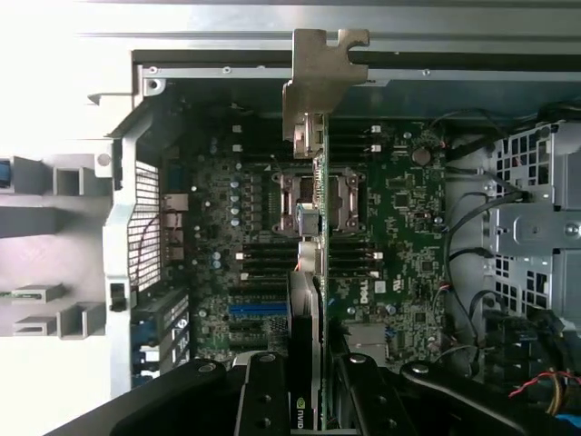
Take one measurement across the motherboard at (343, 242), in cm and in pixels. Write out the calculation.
Real span ~ 30.1 cm
Opposite edges: (167, 237), (441, 246)
Span in pixels = sqrt((441 - 167)**2 + (246 - 237)**2) = 274 px
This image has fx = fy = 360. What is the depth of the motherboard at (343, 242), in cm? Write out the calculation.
Depth = focal length * real span / span in pixels = 360 * 30.1 / 274 = 39.5 cm
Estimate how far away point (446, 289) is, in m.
0.389
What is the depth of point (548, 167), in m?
0.328
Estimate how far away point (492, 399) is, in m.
0.084
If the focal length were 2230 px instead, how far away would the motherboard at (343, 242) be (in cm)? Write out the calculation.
Depth = focal length * real span / span in pixels = 2230 * 30.1 / 274 = 245.0 cm
